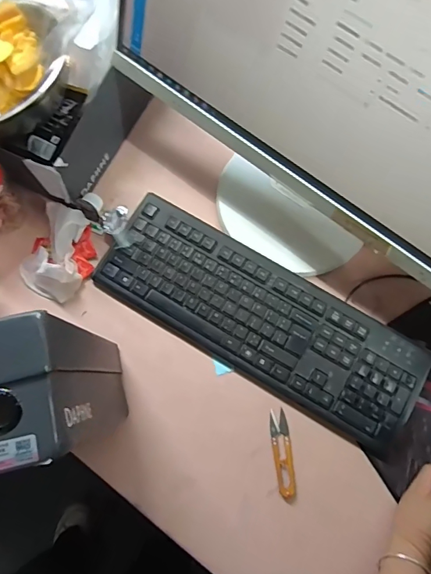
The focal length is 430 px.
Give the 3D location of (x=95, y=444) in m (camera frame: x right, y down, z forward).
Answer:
(-0.144, 0.189, 0.512)

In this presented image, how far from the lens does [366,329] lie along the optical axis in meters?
0.561

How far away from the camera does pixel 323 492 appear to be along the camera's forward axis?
1.734ft

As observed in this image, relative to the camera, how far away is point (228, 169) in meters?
0.644

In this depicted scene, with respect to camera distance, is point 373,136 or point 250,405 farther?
point 250,405

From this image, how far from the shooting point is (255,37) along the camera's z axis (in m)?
0.434

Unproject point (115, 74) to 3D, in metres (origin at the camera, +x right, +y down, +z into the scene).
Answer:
(-0.132, -0.279, 0.568)

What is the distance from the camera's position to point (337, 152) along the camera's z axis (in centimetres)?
45.6

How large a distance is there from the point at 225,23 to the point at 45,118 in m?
0.246

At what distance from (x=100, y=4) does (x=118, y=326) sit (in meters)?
0.388

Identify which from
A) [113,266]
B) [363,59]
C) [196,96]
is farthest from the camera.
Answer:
[113,266]

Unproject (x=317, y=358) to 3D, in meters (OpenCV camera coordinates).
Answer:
(0.130, 0.091, 0.550)

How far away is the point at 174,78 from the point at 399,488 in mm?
568

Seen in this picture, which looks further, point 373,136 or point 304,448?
point 304,448

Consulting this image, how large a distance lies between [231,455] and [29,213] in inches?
17.03

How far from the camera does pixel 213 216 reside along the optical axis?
2.032 feet

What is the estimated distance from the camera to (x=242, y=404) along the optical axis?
55.6cm

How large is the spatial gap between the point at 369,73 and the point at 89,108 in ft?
1.111

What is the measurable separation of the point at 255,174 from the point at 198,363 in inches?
11.67

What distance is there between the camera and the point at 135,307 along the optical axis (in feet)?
1.868

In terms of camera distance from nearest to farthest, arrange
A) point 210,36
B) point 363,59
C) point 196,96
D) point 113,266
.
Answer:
point 363,59, point 210,36, point 196,96, point 113,266

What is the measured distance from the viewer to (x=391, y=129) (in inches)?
16.27

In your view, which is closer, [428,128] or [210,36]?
[428,128]
